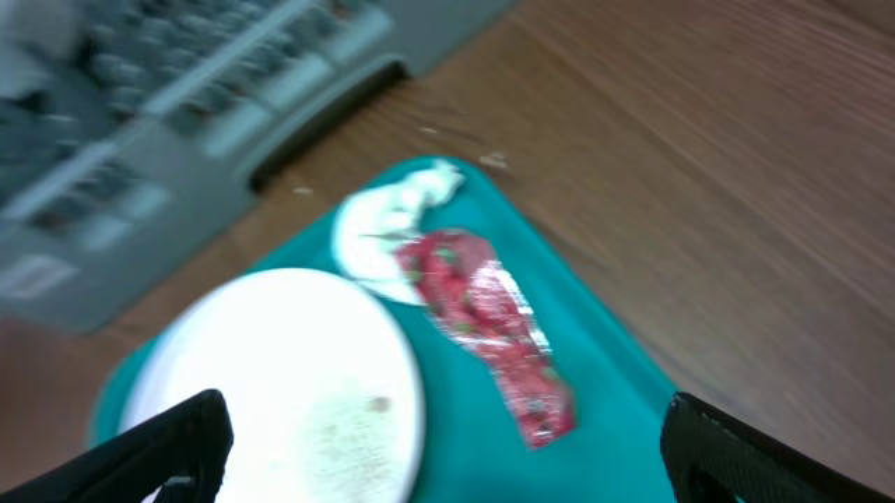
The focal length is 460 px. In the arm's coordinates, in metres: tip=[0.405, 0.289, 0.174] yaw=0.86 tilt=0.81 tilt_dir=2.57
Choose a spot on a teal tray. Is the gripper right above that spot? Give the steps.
Teal tray: at (602, 465)
Spot straight below the gripper: (489, 421)
Gap right in the picture ≈ 0.060 m
Gap up in the picture ≈ -0.022 m
Picture right, in the arm's axes = (cos(yaw), sin(yaw)) = (cos(0.86), sin(0.86)) = (0.652, 0.758)
Picture up, in the arm's axes = (-sin(yaw), cos(yaw)) = (-0.758, 0.652)
Move = gap right · picture right + gap up · picture up = 0.060 · (0.652, 0.758) + (-0.022) · (-0.758, 0.652) = (0.056, 0.031) m
Target = tip + move = (0.405, 0.289) + (0.056, 0.031) = (0.461, 0.320) m
Length of the move = √(0.056² + 0.031²) = 0.064 m
Lined up (within 0.02 m)? 0.064 ≥ 0.02, so no
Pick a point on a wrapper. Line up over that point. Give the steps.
Wrapper: at (455, 271)
Spot straight below the gripper: (489, 421)
Gap right in the picture ≈ -0.016 m
Gap up in the picture ≈ 0.083 m
Picture right, in the arm's axes = (cos(yaw), sin(yaw)) = (cos(0.86), sin(0.86)) = (0.652, 0.758)
Picture up, in the arm's axes = (-sin(yaw), cos(yaw)) = (-0.758, 0.652)
Move = gap right · picture right + gap up · picture up = -0.016 · (0.652, 0.758) + 0.083 · (-0.758, 0.652) = (-0.073, 0.042) m
Target = tip + move = (0.405, 0.289) + (-0.073, 0.042) = (0.332, 0.331) m
Length of the move = √((-0.073)² + 0.042²) = 0.084 m
Lined up already (within 0.02 m)? 0.084 ≥ 0.02, so no
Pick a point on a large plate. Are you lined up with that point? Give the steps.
Large plate: at (287, 340)
Spot straight below the gripper: (489, 421)
Gap right in the picture ≈ -0.130 m
Gap up in the picture ≈ 0.049 m
Picture right, in the arm's axes = (cos(yaw), sin(yaw)) = (cos(0.86), sin(0.86)) = (0.652, 0.758)
Picture up, in the arm's axes = (-sin(yaw), cos(yaw)) = (-0.758, 0.652)
Move = gap right · picture right + gap up · picture up = -0.130 · (0.652, 0.758) + 0.049 · (-0.758, 0.652) = (-0.122, -0.067) m
Target = tip + move = (0.405, 0.289) + (-0.122, -0.067) = (0.283, 0.222) m
Length of the move = √((-0.122)² + (-0.067)²) = 0.139 m
Lined up (within 0.02 m)? 0.139 ≥ 0.02, so no
